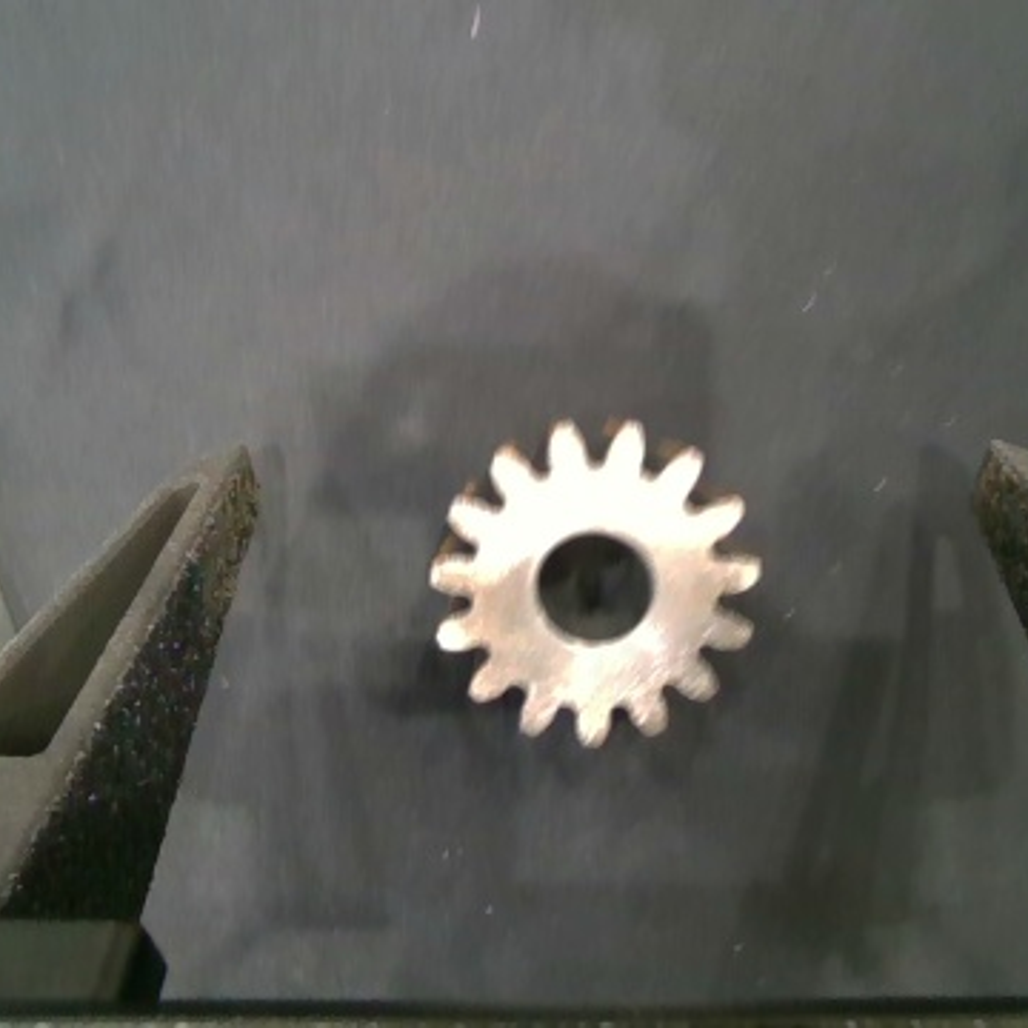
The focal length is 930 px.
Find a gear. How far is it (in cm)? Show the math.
Pixel: (603, 512)
Opposite edges: (432, 577), (743, 589)
Apparent size = sqrt((743 - 432)^2 + (589 - 577)^2) = 311 px
Real size: about 4.2 cm
Depth = focal length * real size / apparent size = 930 * 4.2 / 311 = 12.6 cm
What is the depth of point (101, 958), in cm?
6.0
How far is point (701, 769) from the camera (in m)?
0.148
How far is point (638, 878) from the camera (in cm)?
15.0
